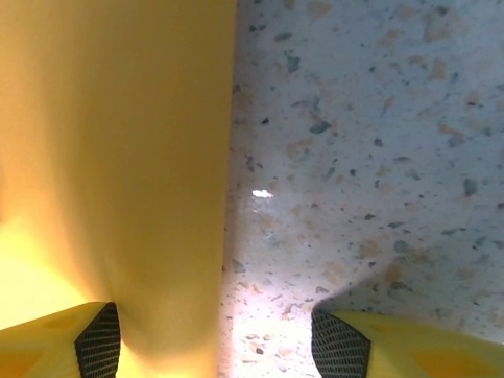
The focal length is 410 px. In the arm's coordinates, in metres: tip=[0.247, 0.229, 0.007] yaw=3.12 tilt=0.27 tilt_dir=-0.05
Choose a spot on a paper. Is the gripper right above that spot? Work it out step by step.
Paper: at (69, 72)
Spot straight below the gripper: (225, 314)
Error right in the picture: about -0.028 m
Error up in the picture: about 0.055 m
Picture right, in the arm's axes = (cos(yaw), sin(yaw)) = (cos(3.12), sin(3.12)) = (-1.000, 0.022)
Picture up, in the arm's axes = (-sin(yaw), cos(yaw)) = (-0.022, -1.000)
Move = error right * picture right + error up * picture up = -0.028 * (-1.000, 0.022) + 0.055 * (-0.022, -1.000) = (0.027, -0.056) m
New position = tip + move = (0.247, 0.229) + (0.027, -0.056) = (0.274, 0.173) m
Distance to move = sqrt(0.027^2 + (-0.056)^2) = 0.062 m
Lined up (within 0.02 m)? 0.062 >= 0.02, so no
